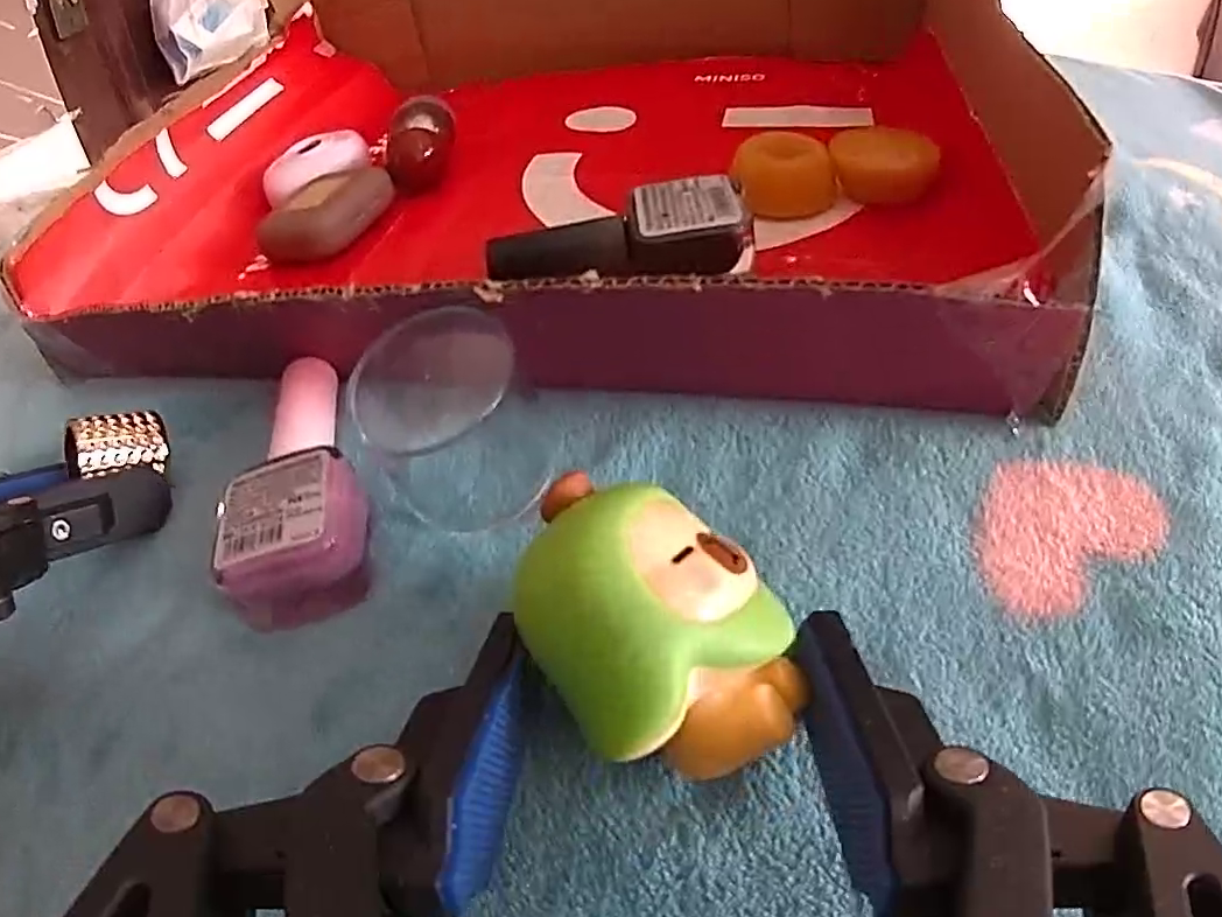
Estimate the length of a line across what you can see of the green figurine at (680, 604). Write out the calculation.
Physical size: about 3.3 cm
Edges: (555, 687), (749, 559)
Size in the image = sqrt((749 - 555)^2 + (687 - 559)^2) = 232 px
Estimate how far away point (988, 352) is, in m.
0.14
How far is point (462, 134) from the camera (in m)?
0.31
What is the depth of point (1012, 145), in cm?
16.6
